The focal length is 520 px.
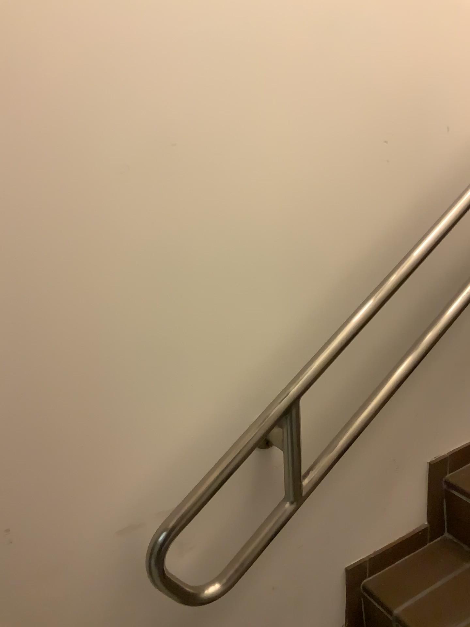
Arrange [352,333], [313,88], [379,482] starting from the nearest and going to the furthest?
[313,88]
[352,333]
[379,482]

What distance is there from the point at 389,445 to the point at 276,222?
2.05ft

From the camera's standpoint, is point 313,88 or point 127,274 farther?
point 313,88

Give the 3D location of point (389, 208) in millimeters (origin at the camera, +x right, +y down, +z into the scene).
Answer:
(318, -202, 1074)

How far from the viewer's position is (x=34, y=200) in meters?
0.73

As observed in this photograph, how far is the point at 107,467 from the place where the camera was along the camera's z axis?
0.87 m

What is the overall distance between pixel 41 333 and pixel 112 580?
1.55 ft

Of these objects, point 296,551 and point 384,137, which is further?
point 296,551

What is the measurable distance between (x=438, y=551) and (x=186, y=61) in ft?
4.14

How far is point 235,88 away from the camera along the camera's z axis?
2.78 ft

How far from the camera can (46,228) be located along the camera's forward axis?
29.3 inches

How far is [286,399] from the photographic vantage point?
0.93 m

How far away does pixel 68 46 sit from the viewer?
0.71 metres

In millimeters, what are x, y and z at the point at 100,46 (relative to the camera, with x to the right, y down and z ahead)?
(-186, -363, 731)

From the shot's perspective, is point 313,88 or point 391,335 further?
point 391,335

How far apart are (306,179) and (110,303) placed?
42cm

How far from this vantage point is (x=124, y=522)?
91 centimetres

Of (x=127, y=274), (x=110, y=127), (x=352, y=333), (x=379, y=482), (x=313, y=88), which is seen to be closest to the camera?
(x=110, y=127)

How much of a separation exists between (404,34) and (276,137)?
35 cm

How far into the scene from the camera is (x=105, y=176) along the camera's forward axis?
0.77 m

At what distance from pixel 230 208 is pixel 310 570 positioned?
2.73 feet

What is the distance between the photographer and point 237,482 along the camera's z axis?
3.35ft

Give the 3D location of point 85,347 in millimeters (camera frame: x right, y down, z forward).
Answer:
(-229, 64, 810)
